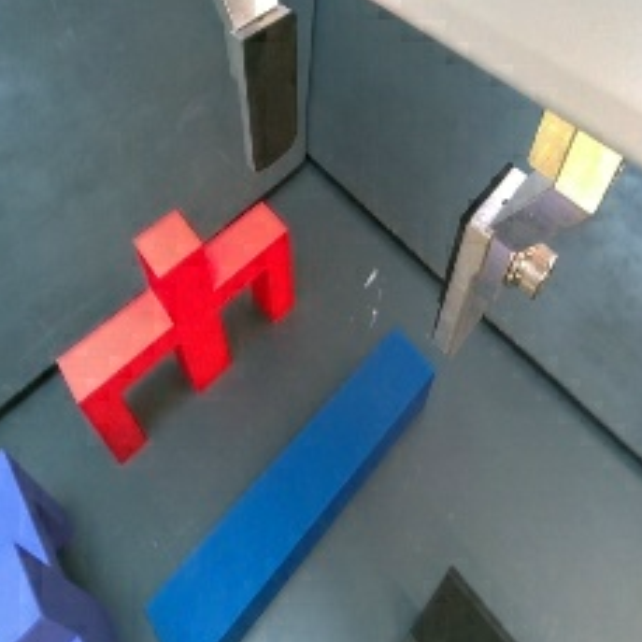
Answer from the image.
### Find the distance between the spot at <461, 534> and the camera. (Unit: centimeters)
About 28.0 cm.

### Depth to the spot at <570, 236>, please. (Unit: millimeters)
About 289 mm.

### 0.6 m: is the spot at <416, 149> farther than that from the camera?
No.

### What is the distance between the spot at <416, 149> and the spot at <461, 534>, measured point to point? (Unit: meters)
About 0.212 m.

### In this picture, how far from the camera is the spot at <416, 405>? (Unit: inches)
About 11.8 in.

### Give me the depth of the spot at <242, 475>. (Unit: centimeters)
About 29.9 cm.

